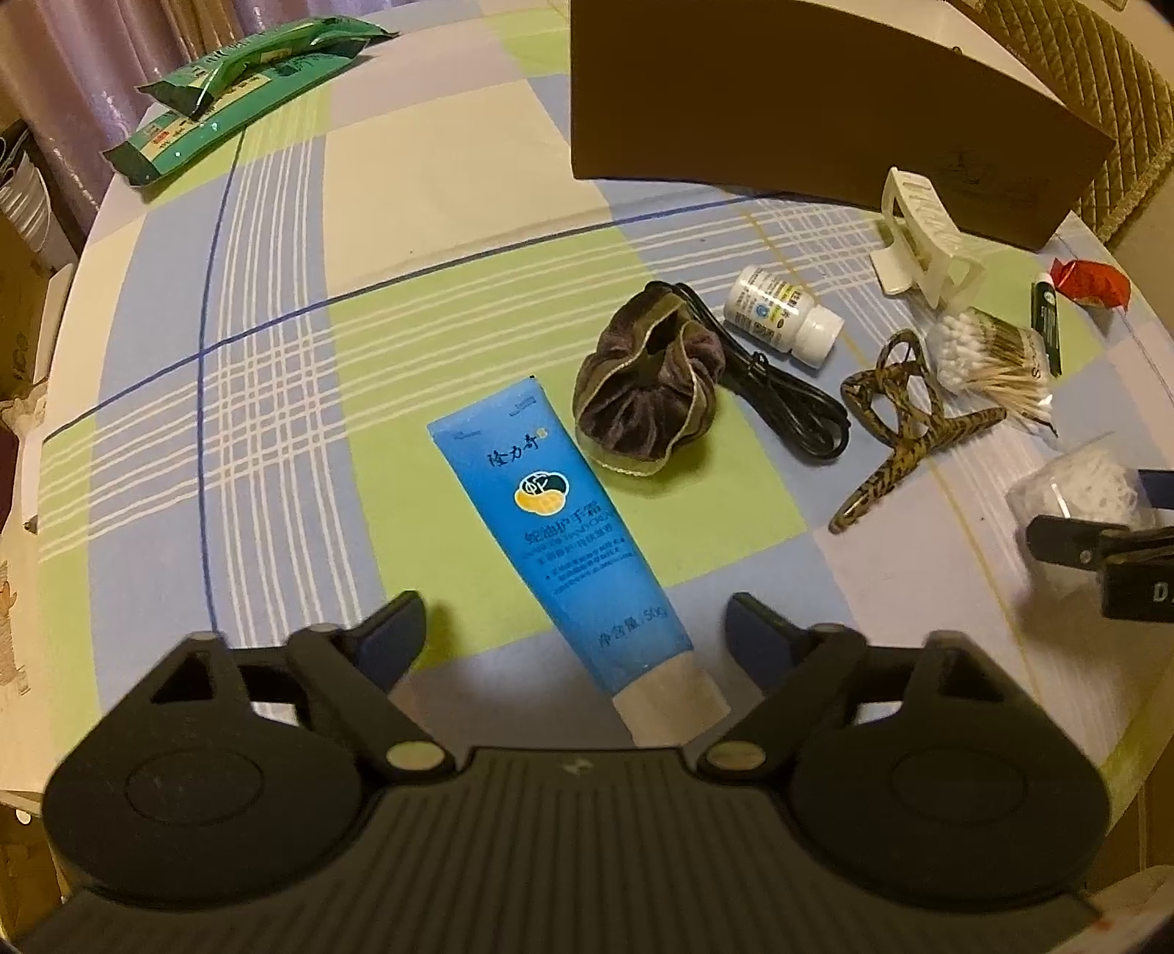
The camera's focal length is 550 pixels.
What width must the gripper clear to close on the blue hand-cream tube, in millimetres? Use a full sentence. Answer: The physical width of the blue hand-cream tube comes out to 33 mm.
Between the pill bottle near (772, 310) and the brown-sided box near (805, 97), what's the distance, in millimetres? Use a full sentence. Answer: The pill bottle near (772, 310) and the brown-sided box near (805, 97) sit about 118 mm from each other.
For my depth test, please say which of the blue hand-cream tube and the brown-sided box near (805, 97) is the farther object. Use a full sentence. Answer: Between the blue hand-cream tube and the brown-sided box near (805, 97), the greater distance from the camera belongs to the brown-sided box.
